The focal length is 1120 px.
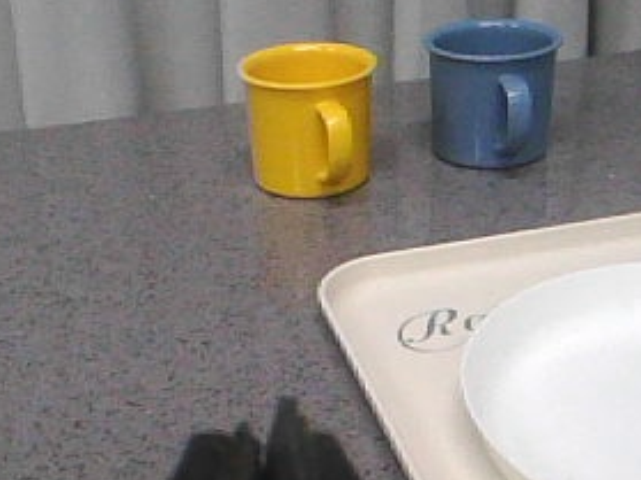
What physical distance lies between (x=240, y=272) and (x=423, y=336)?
112mm

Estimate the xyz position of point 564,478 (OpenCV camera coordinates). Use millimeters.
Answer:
(84, 83, 396)

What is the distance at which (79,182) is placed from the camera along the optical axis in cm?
67.4

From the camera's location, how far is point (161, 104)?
2.623 feet

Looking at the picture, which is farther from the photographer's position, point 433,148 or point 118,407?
point 433,148

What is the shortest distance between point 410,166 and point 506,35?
9.7 cm

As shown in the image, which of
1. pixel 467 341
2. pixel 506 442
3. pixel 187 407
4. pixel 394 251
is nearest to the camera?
pixel 506 442

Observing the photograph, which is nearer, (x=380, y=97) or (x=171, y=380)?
(x=171, y=380)

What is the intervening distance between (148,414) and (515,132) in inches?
11.47

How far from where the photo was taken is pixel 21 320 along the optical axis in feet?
1.708

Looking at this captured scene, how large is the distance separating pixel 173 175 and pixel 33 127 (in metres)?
0.147

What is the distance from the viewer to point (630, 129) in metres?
0.709

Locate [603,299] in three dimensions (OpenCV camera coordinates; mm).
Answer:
(121, 26, 492)

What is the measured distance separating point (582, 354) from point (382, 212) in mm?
175

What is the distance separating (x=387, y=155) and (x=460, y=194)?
74 millimetres

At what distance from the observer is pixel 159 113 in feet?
2.560

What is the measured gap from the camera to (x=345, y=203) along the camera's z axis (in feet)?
2.059

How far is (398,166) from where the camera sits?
0.673 meters

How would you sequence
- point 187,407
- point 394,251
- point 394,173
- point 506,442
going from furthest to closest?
point 394,173
point 394,251
point 187,407
point 506,442

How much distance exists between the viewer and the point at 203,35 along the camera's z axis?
788 mm

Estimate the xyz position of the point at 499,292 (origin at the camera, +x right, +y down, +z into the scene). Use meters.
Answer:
(0.082, 0.024, 0.523)

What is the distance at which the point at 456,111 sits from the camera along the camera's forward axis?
0.656 meters

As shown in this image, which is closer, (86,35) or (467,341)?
(467,341)
